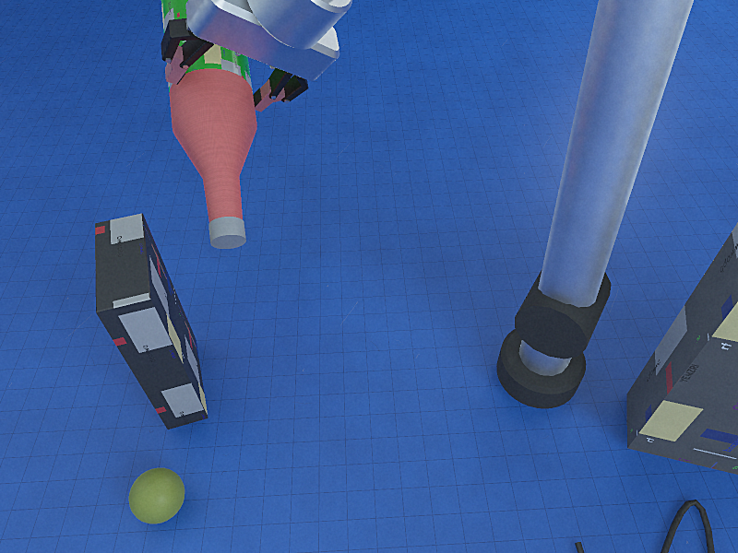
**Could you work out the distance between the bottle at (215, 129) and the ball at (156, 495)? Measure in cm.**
~30.4 cm

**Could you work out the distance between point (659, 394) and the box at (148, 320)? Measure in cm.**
~39.7 cm

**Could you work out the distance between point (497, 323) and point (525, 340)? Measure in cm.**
~11.8 cm

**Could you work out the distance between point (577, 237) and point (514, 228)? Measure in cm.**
~30.3 cm

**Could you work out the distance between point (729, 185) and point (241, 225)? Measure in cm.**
~62.7 cm

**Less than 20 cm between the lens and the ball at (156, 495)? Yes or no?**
no

